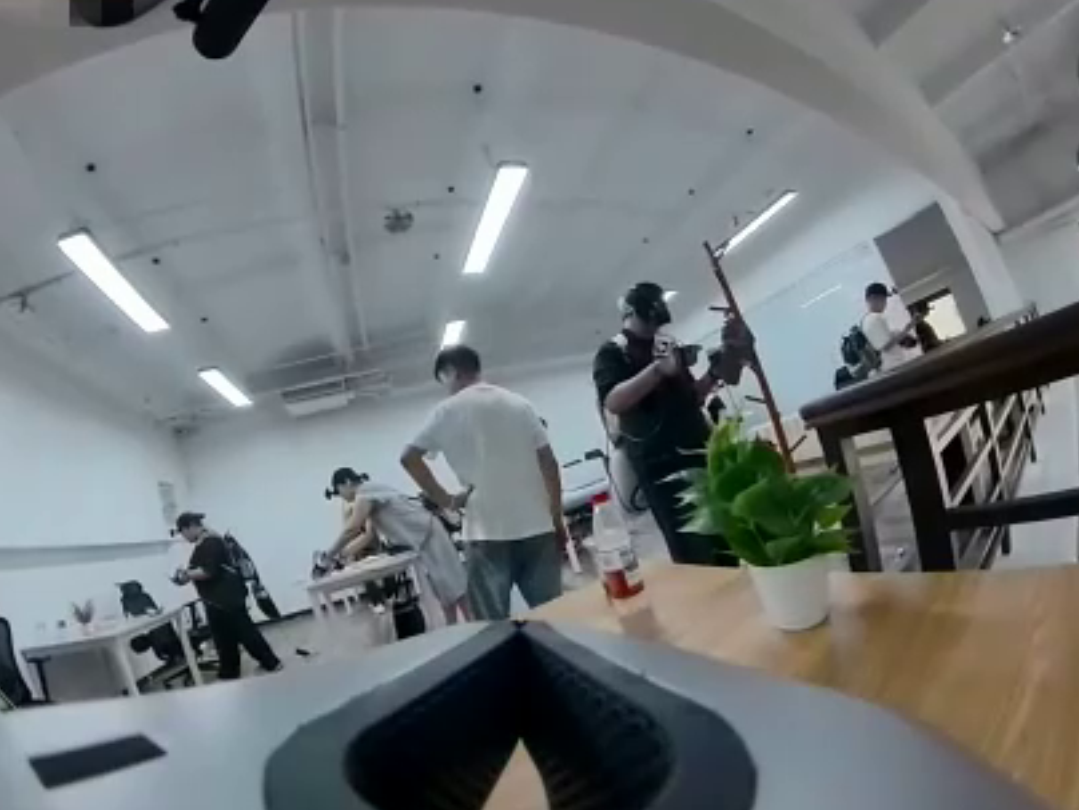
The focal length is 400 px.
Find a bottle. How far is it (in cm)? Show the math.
Pixel: (620, 570)
Edge pixels: (598, 496), (627, 596)
Apparent size = √((627 - 598)² + (596 - 496)²) = 104 px
True size ≈ 18.6 cm
Distance from the camera = focal length · true size / apparent size = 400 · 18.6 / 104 = 71.5 cm
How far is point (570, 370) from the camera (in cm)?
709.3
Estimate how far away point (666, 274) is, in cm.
644.2
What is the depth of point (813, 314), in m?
4.959
